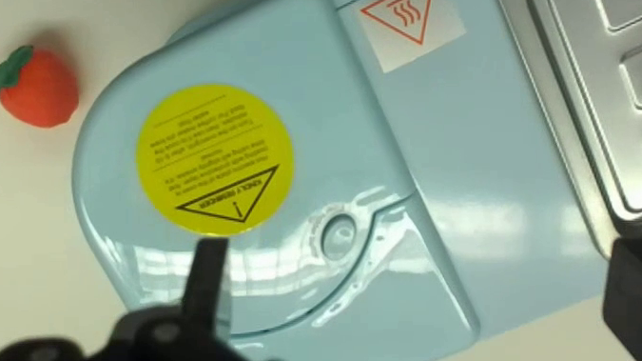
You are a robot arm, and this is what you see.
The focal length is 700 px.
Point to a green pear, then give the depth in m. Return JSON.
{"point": null, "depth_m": null}
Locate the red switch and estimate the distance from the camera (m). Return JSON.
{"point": null, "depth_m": null}
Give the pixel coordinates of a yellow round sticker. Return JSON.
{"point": [213, 155]}
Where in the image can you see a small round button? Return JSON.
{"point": [340, 236]}
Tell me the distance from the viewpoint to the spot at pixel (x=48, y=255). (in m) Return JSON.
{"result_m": 0.517}
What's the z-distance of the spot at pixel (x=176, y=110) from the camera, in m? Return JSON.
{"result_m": 0.275}
